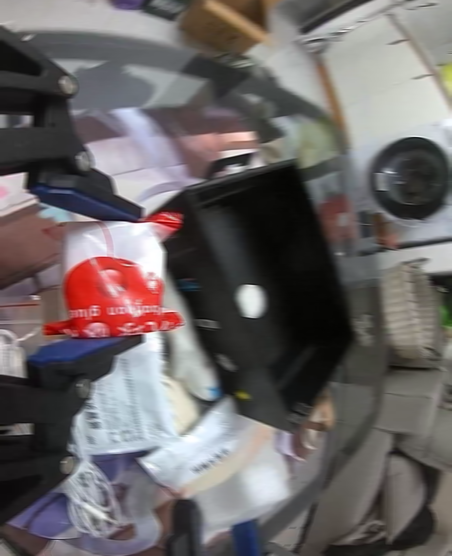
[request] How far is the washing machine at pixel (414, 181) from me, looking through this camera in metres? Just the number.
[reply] 1.078
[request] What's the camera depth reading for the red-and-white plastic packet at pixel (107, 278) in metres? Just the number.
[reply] 0.093
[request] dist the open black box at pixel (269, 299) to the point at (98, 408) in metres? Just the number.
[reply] 0.178
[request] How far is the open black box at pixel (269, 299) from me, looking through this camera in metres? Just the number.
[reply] 0.257
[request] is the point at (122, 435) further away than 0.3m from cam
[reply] no
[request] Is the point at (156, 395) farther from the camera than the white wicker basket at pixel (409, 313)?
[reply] no
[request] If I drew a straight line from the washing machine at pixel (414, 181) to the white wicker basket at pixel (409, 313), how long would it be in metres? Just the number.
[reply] 0.710
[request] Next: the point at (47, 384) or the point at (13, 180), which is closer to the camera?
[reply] point at (47, 384)
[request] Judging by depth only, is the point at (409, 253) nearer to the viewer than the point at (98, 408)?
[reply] no
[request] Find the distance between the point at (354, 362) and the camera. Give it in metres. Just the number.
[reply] 0.406
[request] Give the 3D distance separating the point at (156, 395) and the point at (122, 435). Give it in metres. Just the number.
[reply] 0.037
